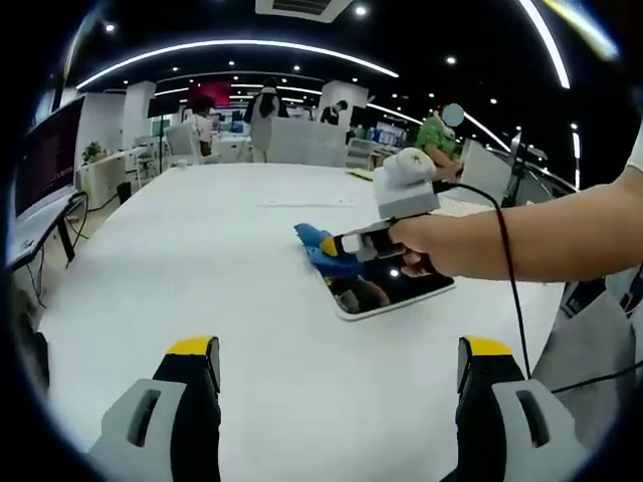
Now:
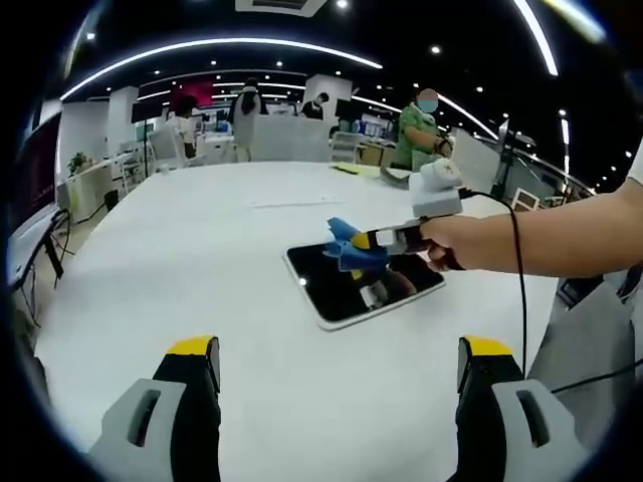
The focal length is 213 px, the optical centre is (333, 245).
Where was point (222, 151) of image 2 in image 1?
[238, 151]
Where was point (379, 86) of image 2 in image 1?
[394, 95]
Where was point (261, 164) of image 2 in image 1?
[276, 165]
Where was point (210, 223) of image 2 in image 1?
[231, 217]
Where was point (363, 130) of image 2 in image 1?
[377, 137]
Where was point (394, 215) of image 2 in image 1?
hidden
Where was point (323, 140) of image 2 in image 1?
[338, 145]
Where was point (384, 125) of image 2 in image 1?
[398, 133]
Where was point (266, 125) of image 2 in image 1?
[283, 127]
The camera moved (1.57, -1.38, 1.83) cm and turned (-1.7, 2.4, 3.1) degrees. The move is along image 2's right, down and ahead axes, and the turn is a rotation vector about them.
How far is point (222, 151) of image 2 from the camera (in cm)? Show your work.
Match in image 1: (238, 151)
Lens distortion: too large to triangulate
Estimated depth ≈ 208.4 cm
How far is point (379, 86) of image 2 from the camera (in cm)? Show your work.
Match in image 1: (394, 95)
Lens distortion: too large to triangulate
Estimated depth ≈ 462.7 cm
